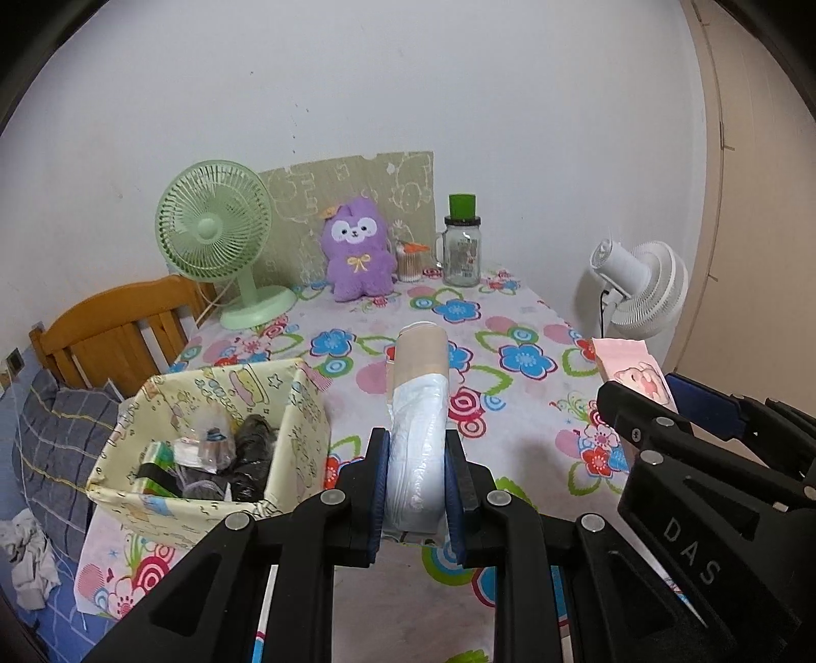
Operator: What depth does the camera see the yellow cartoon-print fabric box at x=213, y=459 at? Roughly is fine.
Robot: approximately 19 centimeters
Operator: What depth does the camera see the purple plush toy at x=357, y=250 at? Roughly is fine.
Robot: approximately 57 centimeters
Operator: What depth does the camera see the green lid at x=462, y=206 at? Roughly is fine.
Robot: approximately 54 centimeters
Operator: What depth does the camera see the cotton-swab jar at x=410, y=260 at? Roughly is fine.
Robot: approximately 63 centimeters
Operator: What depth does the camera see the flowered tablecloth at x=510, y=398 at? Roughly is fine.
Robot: approximately 35 centimeters
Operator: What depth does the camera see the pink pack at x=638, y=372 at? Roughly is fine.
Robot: approximately 13 centimeters
